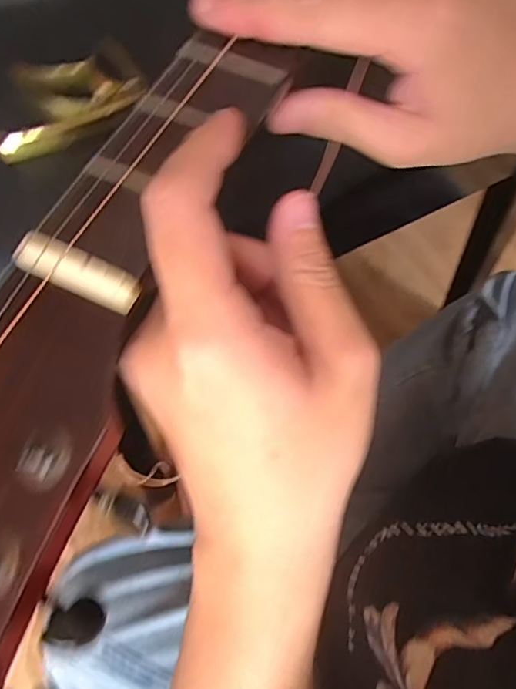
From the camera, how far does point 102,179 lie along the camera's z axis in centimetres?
18.9

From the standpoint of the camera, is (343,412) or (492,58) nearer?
(343,412)

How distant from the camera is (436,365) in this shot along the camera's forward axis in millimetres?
570

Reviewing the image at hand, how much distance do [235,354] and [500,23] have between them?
0.547 ft

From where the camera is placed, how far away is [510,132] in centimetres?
23.6

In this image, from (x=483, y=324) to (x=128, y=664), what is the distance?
0.48m

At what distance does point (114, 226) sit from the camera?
19.0 cm

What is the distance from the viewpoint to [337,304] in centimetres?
18.5

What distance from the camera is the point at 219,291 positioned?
0.16m

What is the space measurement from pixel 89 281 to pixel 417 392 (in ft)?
1.51

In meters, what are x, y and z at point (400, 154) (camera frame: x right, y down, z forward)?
(0.066, -0.088, 0.242)

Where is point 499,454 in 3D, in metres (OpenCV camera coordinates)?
(0.219, 0.100, 0.462)

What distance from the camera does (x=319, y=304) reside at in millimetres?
183

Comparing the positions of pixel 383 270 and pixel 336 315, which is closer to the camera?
pixel 336 315

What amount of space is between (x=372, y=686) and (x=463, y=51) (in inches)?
12.77

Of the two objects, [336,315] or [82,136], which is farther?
[82,136]

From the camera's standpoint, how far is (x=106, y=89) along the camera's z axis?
1.029 ft

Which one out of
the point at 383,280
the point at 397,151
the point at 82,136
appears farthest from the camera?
the point at 383,280

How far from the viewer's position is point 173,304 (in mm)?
158

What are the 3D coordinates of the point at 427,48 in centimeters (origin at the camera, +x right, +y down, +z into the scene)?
(6.4, -11.1, 19.6)

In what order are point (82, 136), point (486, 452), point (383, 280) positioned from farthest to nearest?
point (383, 280), point (486, 452), point (82, 136)

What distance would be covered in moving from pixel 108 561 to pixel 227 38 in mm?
444
